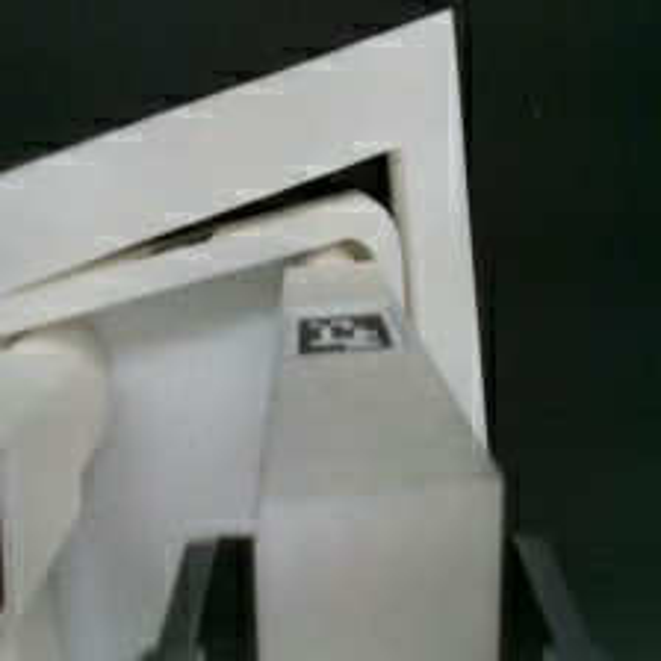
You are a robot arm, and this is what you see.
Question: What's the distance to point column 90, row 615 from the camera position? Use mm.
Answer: That's 191 mm.

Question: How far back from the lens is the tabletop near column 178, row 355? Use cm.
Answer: Approximately 18 cm.

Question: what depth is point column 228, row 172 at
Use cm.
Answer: Its depth is about 15 cm.

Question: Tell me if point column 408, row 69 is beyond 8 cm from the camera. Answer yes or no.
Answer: yes

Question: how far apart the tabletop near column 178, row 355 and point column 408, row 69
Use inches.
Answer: 4 in or so.

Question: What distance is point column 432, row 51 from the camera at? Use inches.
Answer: 6 in from the camera.

